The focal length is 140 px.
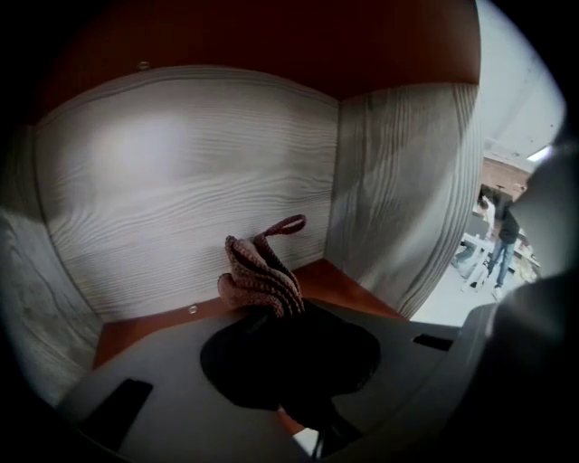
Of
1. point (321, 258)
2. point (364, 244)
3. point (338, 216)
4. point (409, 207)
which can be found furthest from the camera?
point (321, 258)

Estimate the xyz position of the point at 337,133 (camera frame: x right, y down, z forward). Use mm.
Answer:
(53, -108, 126)

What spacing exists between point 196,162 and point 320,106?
13.3 centimetres

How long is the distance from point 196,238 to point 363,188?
0.526 ft

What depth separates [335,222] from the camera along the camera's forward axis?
16.2cm

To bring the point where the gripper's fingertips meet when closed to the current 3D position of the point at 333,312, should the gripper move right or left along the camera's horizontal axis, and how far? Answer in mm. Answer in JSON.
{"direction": "right", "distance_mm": 19}

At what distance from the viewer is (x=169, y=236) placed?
9.2 cm

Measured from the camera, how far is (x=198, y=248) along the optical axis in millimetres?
108

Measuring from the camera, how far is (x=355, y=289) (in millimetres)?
141

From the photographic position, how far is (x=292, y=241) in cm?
16.1

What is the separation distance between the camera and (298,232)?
16.0 cm

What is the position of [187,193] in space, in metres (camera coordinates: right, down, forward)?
(-0.079, -0.029, 0.090)

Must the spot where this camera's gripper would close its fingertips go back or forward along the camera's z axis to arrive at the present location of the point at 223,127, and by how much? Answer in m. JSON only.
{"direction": "back", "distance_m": 0.026}

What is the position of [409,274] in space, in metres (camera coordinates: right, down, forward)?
(0.105, 0.038, 0.094)

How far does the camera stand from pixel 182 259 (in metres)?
0.103

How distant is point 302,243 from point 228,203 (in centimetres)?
10.0

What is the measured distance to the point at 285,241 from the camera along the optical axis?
156 millimetres

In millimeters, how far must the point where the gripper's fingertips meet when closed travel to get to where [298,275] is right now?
57

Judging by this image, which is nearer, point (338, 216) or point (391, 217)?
point (391, 217)

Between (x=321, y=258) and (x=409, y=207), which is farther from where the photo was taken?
(x=321, y=258)

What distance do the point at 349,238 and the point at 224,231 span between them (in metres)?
0.131

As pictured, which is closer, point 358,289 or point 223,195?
point 223,195

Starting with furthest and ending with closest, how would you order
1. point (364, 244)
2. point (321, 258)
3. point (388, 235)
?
point (321, 258) > point (364, 244) > point (388, 235)

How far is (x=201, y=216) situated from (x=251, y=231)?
0.048m

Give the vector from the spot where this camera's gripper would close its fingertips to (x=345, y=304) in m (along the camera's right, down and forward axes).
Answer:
(0.049, 0.023, 0.016)

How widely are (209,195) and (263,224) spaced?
0.186 feet

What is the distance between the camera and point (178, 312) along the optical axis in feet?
0.348
